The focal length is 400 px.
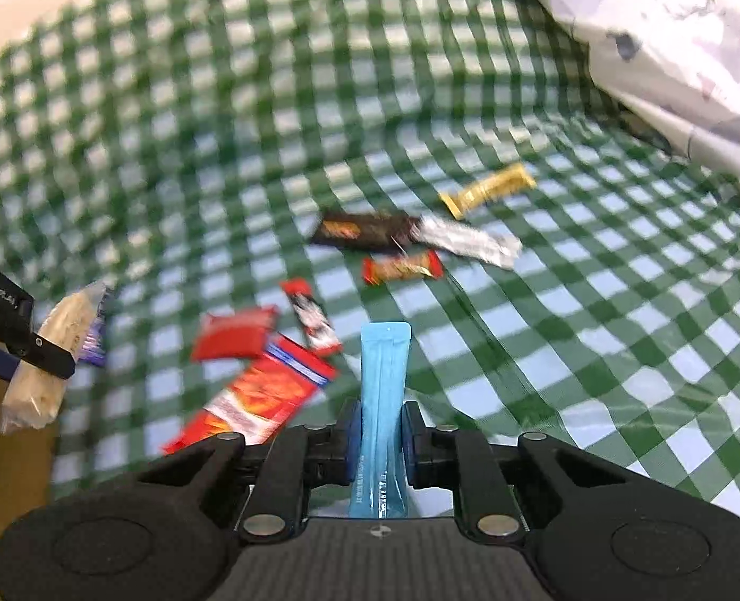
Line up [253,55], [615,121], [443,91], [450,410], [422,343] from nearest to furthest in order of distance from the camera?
1. [450,410]
2. [422,343]
3. [253,55]
4. [443,91]
5. [615,121]

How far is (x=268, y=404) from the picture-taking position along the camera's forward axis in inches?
10.88

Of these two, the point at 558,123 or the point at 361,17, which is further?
the point at 558,123

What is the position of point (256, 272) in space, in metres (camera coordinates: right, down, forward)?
(-0.120, -0.030, 0.409)

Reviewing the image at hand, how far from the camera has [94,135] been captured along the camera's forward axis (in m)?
0.423

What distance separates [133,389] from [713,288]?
560 mm

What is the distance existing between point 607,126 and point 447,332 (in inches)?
23.08

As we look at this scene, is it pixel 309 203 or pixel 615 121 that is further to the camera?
pixel 615 121

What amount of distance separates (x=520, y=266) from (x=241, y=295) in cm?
27.2

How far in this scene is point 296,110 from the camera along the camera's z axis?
50.3 cm

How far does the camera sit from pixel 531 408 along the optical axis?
0.240 m

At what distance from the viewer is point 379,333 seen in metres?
0.173

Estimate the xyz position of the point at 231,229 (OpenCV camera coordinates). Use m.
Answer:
(-0.181, -0.094, 0.493)

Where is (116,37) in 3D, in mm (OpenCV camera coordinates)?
(-362, -377, 382)

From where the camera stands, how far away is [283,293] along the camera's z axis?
14.85 inches

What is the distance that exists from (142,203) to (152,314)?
0.192 meters

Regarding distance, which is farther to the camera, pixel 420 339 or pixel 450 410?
pixel 420 339

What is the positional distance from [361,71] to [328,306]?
0.369 m

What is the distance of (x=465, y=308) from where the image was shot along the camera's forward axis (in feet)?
1.060

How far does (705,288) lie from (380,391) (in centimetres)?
34.6

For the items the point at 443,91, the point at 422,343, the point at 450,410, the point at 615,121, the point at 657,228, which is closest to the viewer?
the point at 450,410

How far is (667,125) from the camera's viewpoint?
0.463 m

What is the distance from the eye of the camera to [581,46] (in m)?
0.579
